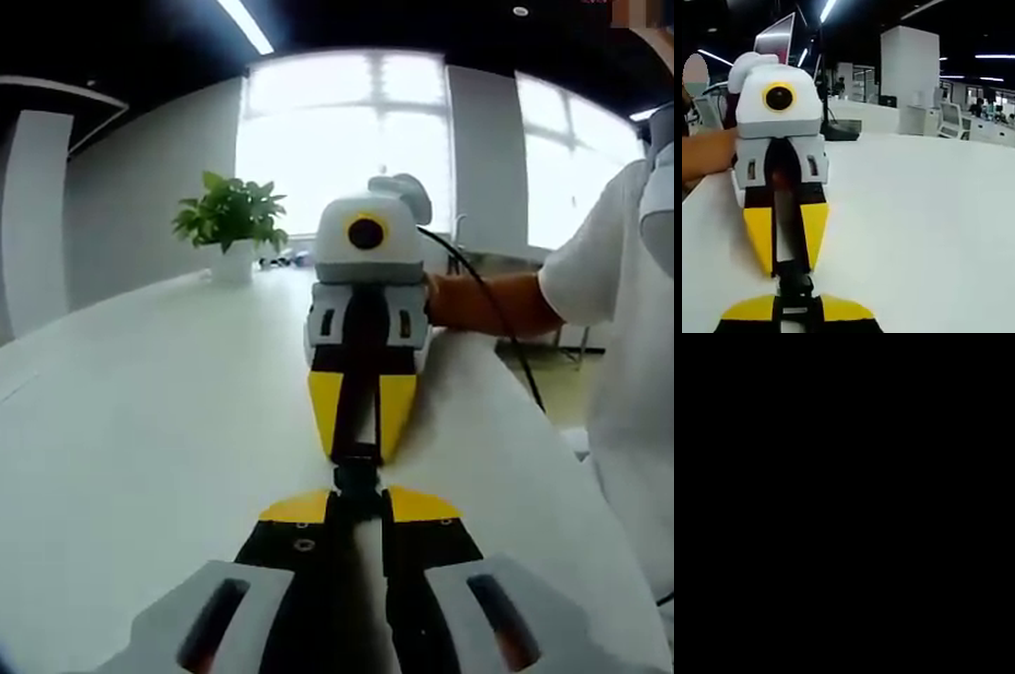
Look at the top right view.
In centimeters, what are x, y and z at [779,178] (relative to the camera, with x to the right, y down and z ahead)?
(-6.2, 1.0, 20.3)

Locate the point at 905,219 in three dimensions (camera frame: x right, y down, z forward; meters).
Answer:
(0.058, 0.050, 0.224)

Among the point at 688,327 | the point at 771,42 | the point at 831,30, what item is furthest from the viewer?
the point at 831,30

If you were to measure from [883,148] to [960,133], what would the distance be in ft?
9.03

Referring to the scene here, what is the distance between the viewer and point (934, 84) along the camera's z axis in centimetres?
428.4

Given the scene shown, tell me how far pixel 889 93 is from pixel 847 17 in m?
1.87

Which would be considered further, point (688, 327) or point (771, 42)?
point (771, 42)

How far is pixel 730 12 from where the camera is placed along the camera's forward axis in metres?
0.91

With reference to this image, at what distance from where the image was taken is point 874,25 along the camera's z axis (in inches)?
179.63

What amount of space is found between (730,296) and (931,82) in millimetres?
4871

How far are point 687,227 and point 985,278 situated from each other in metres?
0.27

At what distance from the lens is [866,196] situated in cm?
26.7

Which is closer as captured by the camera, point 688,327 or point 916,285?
point 688,327

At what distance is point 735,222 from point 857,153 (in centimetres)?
29.6

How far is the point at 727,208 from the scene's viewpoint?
218 millimetres

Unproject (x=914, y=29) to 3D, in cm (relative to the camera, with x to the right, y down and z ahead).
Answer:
(148.8, -281.8, 403.8)

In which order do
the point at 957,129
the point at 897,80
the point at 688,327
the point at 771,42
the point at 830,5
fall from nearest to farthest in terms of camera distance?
the point at 688,327 → the point at 771,42 → the point at 957,129 → the point at 830,5 → the point at 897,80

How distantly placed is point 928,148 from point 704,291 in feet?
1.80

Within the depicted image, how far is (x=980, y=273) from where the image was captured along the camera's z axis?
148 millimetres

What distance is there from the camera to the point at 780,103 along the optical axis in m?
0.17

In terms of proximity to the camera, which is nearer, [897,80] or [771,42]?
[771,42]

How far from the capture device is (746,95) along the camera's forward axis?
0.531 feet

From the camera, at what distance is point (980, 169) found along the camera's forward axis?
42.8 cm
